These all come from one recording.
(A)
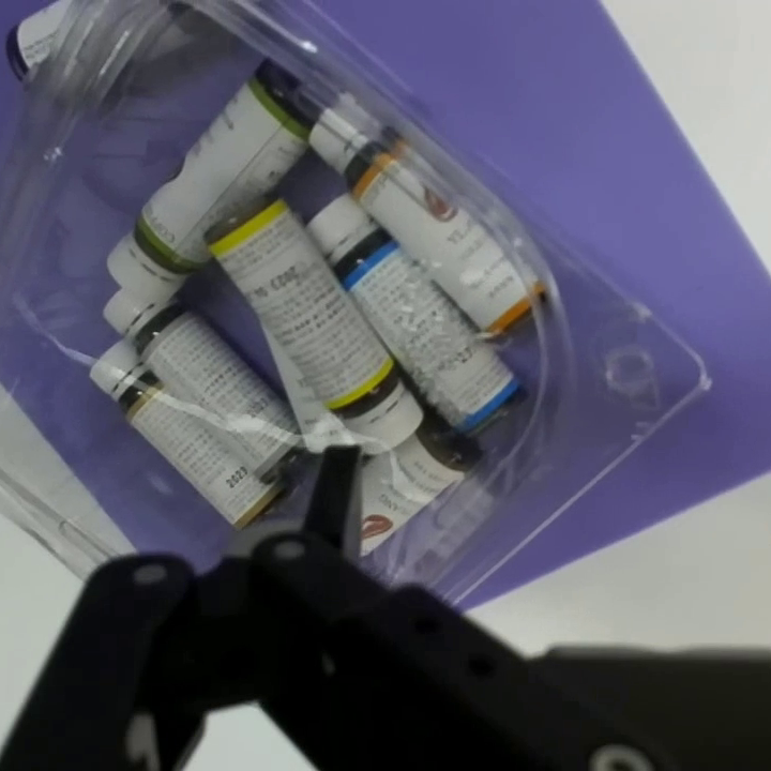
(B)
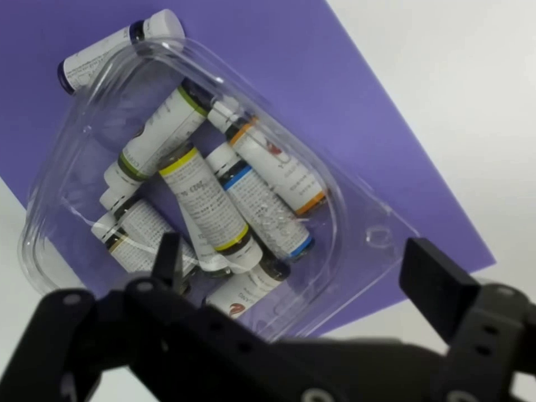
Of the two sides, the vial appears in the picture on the left.
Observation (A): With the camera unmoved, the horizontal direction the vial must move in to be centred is right.
